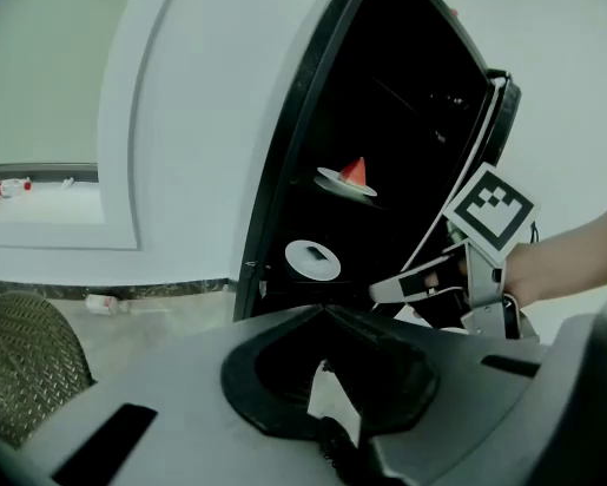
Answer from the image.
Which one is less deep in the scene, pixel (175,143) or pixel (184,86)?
pixel (184,86)
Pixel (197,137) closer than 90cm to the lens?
yes
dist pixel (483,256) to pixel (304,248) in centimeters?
40.4cm
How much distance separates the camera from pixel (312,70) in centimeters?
13.3cm
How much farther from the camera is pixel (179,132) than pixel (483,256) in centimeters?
26.1cm
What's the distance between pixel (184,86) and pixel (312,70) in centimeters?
39.3cm
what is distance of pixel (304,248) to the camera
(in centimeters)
48.0cm
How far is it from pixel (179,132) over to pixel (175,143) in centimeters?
3.1cm
